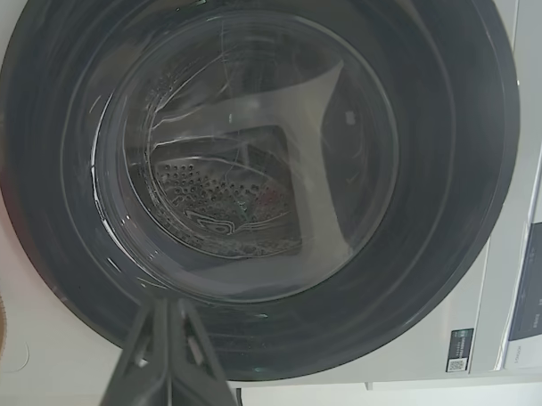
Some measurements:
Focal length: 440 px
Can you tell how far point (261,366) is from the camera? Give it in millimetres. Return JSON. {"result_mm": 430}
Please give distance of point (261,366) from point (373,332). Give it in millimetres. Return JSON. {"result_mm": 107}
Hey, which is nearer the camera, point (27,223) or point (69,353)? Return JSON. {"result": "point (27,223)"}
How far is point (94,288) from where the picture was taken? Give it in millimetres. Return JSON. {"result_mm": 420}
